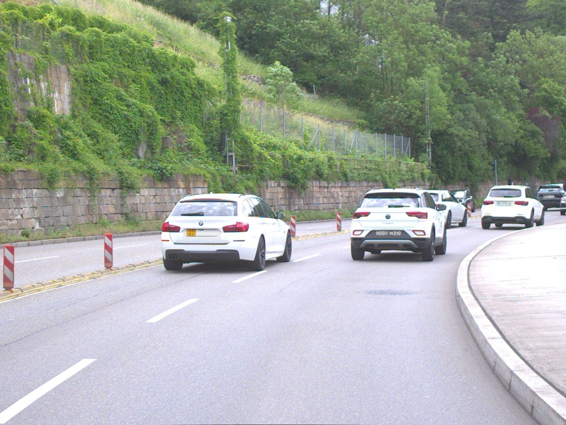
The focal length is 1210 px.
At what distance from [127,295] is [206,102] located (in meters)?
35.5

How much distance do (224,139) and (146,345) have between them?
137 feet

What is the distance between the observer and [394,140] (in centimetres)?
7824

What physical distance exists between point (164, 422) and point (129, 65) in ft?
128

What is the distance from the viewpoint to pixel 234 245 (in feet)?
70.1

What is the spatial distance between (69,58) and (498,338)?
32.5 metres

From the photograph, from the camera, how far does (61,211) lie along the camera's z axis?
36.6 m

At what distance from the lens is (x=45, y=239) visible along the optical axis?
34.1 meters

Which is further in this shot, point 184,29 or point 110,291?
point 184,29

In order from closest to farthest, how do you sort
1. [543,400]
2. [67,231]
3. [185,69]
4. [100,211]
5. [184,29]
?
[543,400] → [67,231] → [100,211] → [185,69] → [184,29]

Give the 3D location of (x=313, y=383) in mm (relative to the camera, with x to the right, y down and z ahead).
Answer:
(248, 1357, 9715)

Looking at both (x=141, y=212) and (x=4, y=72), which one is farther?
(x=141, y=212)

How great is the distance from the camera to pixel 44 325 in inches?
528

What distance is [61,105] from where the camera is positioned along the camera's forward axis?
40.4 meters

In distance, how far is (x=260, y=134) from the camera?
55098 mm

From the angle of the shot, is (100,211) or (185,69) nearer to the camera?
(100,211)

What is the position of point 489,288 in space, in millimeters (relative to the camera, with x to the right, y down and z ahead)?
(2874, 1047, 16958)

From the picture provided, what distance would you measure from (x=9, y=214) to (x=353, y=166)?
33482mm

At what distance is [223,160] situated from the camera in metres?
51.7

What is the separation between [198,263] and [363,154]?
47.1 metres

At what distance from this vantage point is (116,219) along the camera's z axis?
4004cm

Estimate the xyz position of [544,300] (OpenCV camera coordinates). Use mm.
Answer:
(3153, 1057, 14677)

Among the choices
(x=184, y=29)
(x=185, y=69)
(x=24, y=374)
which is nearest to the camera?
(x=24, y=374)
